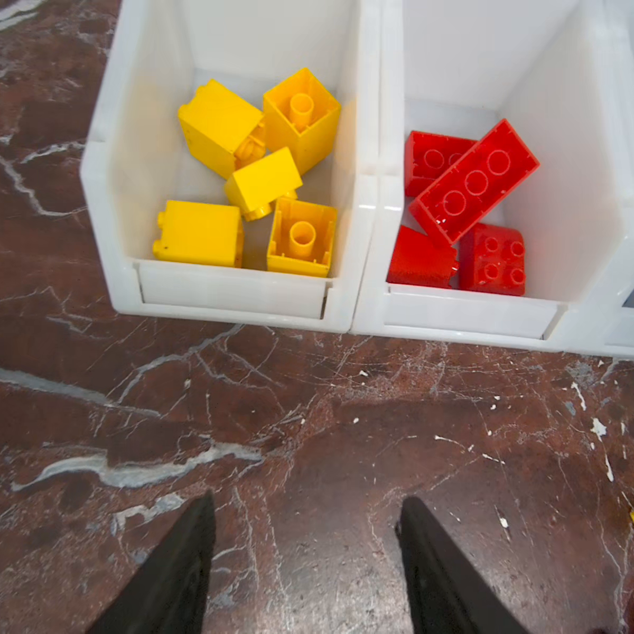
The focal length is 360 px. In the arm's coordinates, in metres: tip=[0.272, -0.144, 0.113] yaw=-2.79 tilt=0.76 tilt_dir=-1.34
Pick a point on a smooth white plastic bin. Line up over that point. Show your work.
Smooth white plastic bin: pixel (243, 43)
Going straight down, the gripper lands at: (284, 469)
Error right in the image ≈ -0.031 m
Error up in the image ≈ 0.239 m
Image right, in the arm's axes = (cos(yaw), sin(yaw)) = (cos(-2.79), sin(-2.79)) = (-0.939, -0.344)
Image up, in the arm's axes = (-sin(yaw), cos(yaw)) = (0.344, -0.939)
Move = error right × image right + error up × image up = -0.031 × (-0.939, -0.344) + 0.239 × (0.344, -0.939) = (0.111, -0.214) m
New position = tip + move = (0.272, -0.144) + (0.111, -0.214) = (0.383, -0.358) m
Length of the move = √(0.111² + (-0.214)²) = 0.241 m
Already lined up (within 0.02 m)? 0.241 ≥ 0.02, so no
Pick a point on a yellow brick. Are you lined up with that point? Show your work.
Yellow brick: pixel (201, 230)
Going straight down, the gripper lands at: (284, 469)
Error right in the image ≈ -0.047 m
Error up in the image ≈ 0.113 m
Image right, in the arm's axes = (cos(yaw), sin(yaw)) = (cos(-2.79), sin(-2.79)) = (-0.939, -0.344)
Image up, in the arm's axes = (-sin(yaw), cos(yaw)) = (0.344, -0.939)
Move = error right × image right + error up × image up = -0.047 × (-0.939, -0.344) + 0.113 × (0.344, -0.939) = (0.083, -0.090) m
New position = tip + move = (0.272, -0.144) + (0.083, -0.090) = (0.355, -0.234) m
Length of the move = √(0.083² + (-0.090)²) = 0.122 m
Lined up (within 0.02 m)? 0.122 ≥ 0.02, so no
